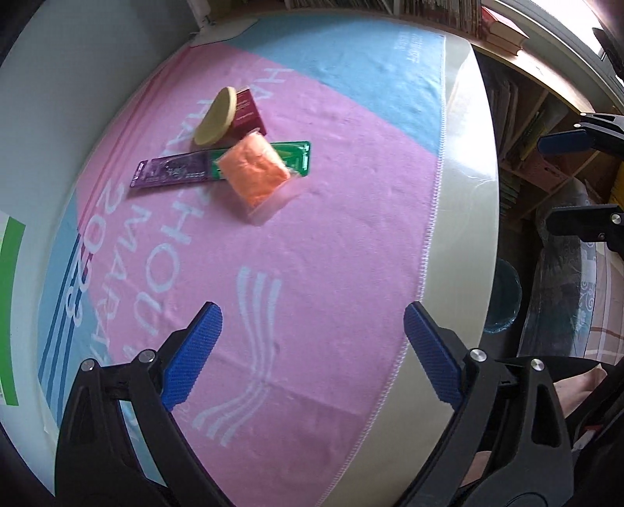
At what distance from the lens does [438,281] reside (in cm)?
17.0

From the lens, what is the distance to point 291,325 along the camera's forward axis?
0.568ft

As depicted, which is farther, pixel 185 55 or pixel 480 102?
pixel 185 55

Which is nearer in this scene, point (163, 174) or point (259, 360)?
point (259, 360)

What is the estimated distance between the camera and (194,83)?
29.6 cm

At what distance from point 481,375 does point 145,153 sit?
0.390 meters

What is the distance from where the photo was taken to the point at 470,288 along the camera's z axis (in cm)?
16.5

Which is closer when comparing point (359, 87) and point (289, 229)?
point (289, 229)

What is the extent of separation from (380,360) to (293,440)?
0.097 meters

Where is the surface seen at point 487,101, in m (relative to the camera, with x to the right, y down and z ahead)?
(0.242, -0.197, 0.224)

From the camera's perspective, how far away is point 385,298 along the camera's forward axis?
17.1 centimetres

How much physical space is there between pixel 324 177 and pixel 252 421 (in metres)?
0.219

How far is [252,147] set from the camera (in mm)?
191

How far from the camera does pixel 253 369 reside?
0.166 m

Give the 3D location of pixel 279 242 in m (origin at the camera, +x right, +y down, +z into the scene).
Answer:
(-0.027, -0.001, 0.194)

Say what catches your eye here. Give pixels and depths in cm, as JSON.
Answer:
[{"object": "tan round disc", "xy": [215, 117], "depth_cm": 21.8}, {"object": "towel", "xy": [312, 234], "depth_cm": 19.3}, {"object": "orange packet", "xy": [256, 172], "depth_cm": 19.0}, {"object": "maroon box", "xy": [248, 111], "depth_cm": 20.9}, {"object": "green packet", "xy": [298, 156], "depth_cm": 21.5}, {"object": "purple packet", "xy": [170, 172], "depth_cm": 22.9}]

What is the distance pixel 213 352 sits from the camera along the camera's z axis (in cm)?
17.2

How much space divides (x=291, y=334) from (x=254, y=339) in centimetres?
3.0
